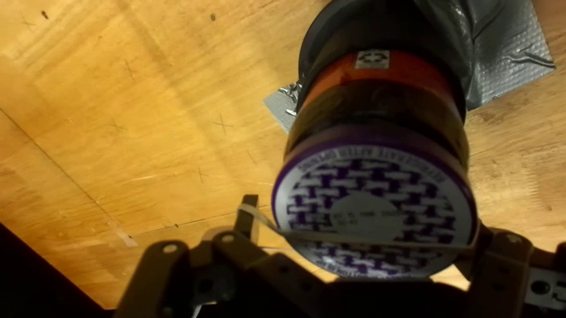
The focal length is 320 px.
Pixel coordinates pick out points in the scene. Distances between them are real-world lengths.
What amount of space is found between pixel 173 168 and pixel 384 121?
263 mm

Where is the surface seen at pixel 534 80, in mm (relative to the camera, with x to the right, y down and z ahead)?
(148, -48, 192)

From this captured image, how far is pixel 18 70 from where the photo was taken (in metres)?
0.298

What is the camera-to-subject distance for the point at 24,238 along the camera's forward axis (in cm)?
50.6

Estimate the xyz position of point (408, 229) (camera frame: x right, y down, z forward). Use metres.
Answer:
(0.041, 0.023, 0.106)

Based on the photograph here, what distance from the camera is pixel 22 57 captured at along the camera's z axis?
0.288 metres

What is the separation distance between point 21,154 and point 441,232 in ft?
1.475

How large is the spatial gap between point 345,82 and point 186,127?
0.641ft

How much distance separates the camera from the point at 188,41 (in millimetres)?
237

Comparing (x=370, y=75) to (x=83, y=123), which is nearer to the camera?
(x=370, y=75)

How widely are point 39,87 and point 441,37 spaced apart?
34.0 cm

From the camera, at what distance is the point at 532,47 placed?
7.18 inches

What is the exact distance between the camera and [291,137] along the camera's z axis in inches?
4.89

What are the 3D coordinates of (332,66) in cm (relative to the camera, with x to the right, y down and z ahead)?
(2.1, -4.2, 14.5)

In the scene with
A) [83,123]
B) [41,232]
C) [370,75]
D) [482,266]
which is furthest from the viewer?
[41,232]

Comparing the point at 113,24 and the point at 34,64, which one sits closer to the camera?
the point at 113,24

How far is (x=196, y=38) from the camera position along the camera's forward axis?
233 mm

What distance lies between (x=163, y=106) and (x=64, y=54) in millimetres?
92

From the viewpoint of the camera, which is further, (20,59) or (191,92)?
(20,59)

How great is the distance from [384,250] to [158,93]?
0.749ft

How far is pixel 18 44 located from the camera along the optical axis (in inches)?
11.04

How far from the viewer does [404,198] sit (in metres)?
0.099

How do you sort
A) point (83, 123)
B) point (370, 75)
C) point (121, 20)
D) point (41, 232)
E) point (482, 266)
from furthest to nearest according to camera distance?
point (41, 232) > point (83, 123) > point (121, 20) > point (370, 75) > point (482, 266)
